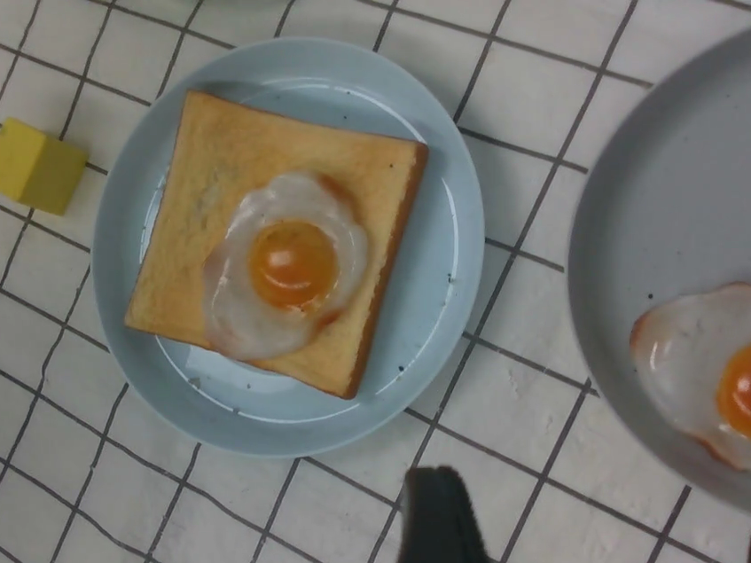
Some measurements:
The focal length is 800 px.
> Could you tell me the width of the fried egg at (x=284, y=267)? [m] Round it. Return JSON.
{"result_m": 0.09}
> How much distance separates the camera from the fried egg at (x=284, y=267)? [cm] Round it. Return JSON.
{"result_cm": 34}
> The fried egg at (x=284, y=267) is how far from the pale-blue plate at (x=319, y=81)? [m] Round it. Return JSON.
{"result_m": 0.09}
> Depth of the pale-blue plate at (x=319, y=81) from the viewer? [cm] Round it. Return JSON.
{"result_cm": 37}
